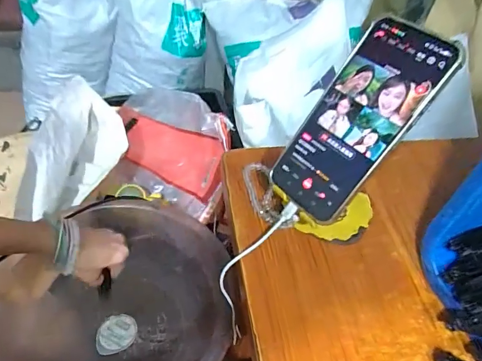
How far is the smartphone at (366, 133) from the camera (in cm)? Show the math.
Opposite edges: (430, 32), (293, 203)
Real size across the line of sight ≈ 19.1 cm
Size in pixels = sqrt((430 - 293)^2 + (203 - 32)^2) = 219 px
Focal length ≈ 380 px
Distance = focal length * real size / size in pixels = 380 * 19.1 / 219 = 33.1 cm
